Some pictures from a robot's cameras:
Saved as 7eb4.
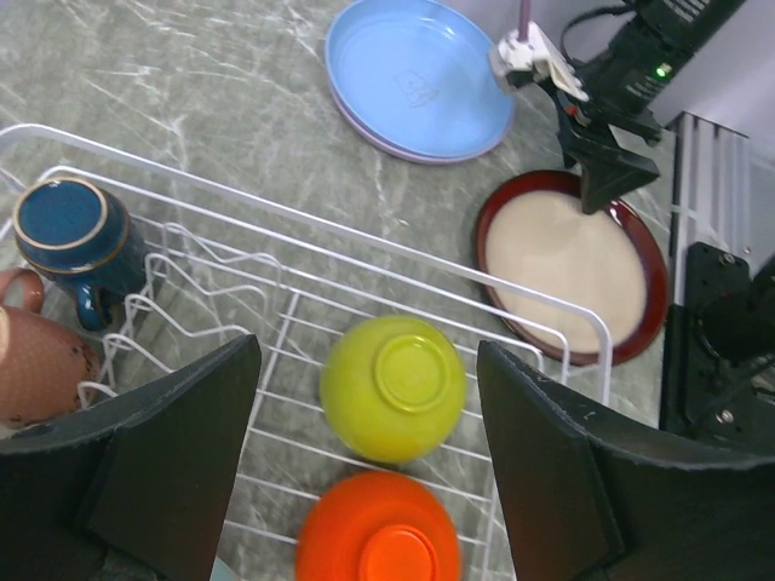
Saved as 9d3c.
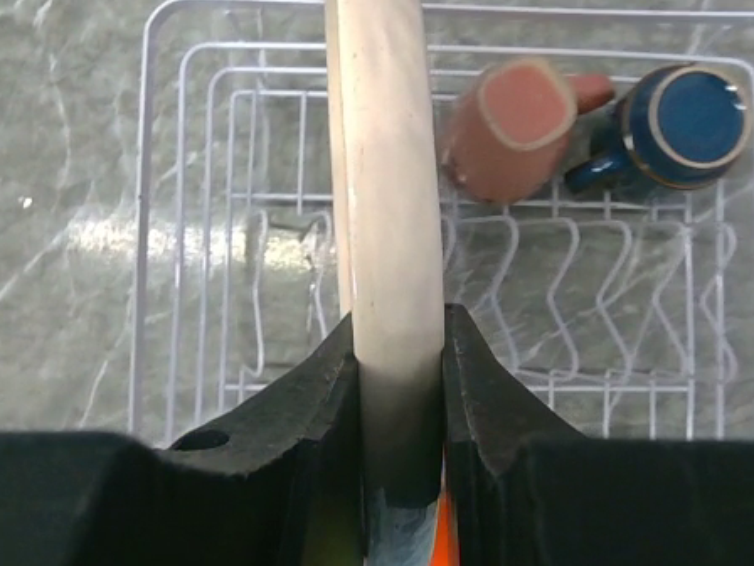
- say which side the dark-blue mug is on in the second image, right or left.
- Right.
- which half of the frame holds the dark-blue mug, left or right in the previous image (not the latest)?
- Left.
